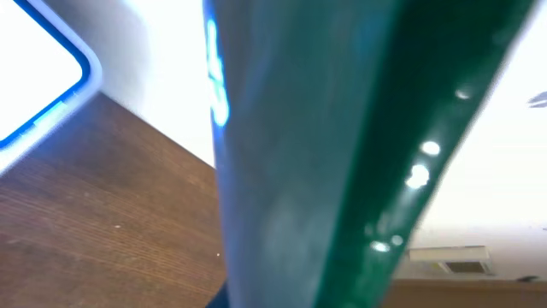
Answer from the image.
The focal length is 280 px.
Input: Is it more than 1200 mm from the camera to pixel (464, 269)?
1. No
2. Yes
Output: 1
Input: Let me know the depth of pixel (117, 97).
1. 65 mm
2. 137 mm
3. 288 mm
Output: 3
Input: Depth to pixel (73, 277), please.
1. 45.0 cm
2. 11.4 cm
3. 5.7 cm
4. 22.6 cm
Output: 4
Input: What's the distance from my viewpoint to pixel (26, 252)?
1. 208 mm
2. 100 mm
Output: 1
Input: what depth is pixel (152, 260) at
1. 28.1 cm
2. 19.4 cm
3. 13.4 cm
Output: 1
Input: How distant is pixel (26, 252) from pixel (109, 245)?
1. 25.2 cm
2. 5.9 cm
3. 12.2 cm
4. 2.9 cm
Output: 2
